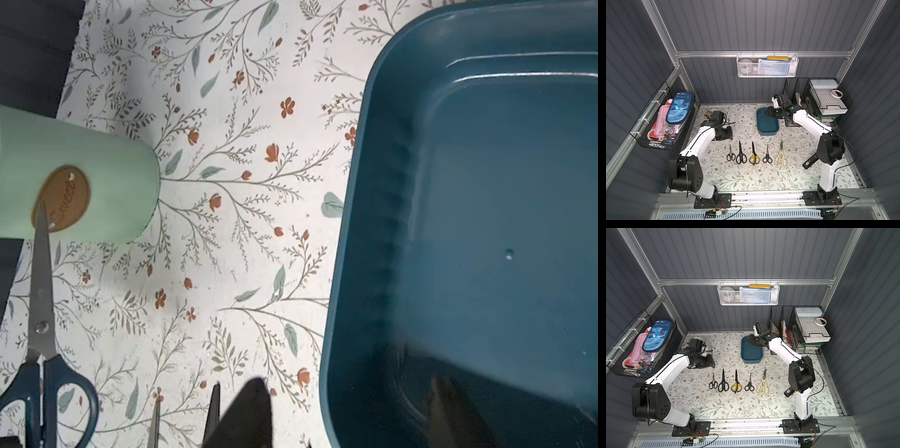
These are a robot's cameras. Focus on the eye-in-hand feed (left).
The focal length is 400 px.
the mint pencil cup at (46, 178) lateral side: Left.
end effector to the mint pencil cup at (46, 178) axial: 0.23 metres.
